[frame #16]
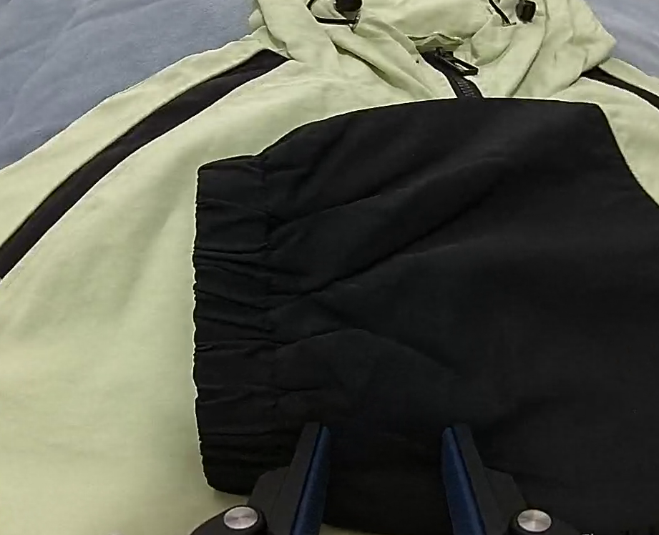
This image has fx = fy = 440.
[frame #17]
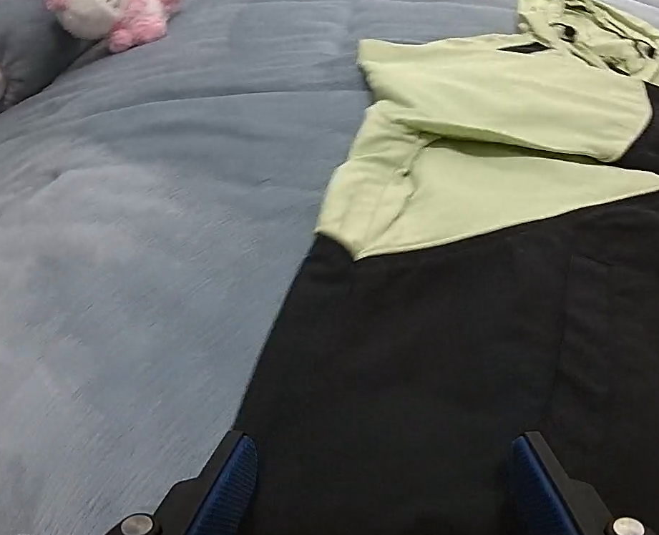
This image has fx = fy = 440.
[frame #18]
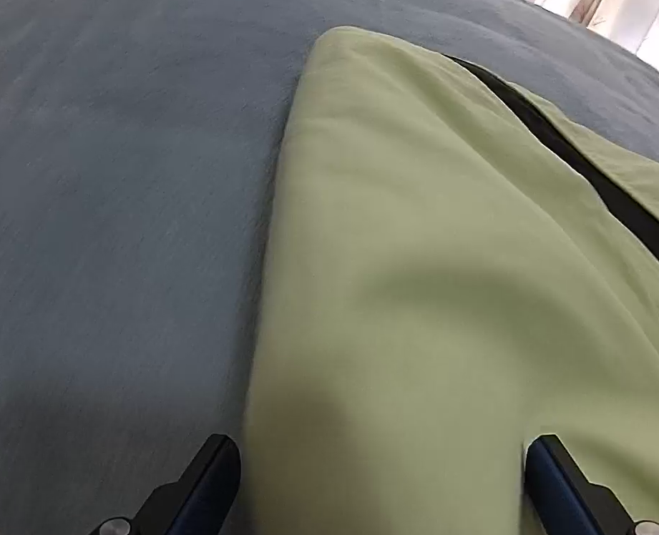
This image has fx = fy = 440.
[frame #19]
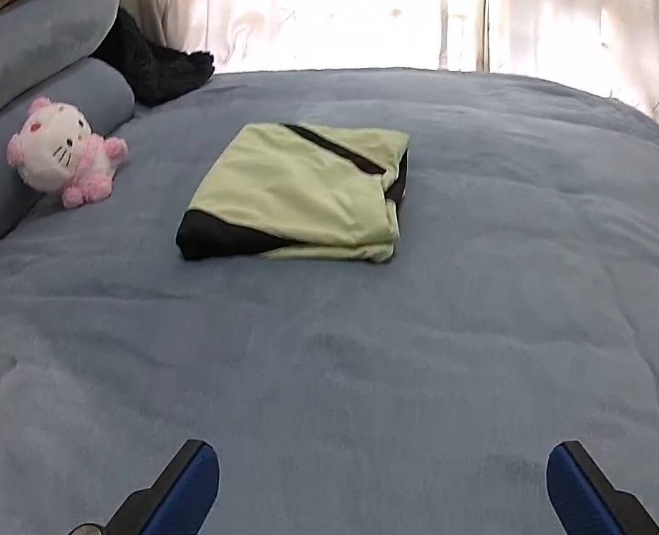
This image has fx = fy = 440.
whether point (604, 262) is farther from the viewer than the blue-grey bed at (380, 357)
Yes
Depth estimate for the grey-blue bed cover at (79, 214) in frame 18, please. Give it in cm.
12.7 cm
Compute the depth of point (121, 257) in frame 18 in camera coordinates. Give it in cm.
12.2 cm
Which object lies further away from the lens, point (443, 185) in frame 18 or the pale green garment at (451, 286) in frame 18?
Point (443, 185) in frame 18
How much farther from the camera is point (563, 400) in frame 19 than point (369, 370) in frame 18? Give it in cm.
19.7 cm
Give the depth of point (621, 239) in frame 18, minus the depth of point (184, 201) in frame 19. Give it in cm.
-42.9 cm
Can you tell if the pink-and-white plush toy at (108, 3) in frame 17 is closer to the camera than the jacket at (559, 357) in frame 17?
No
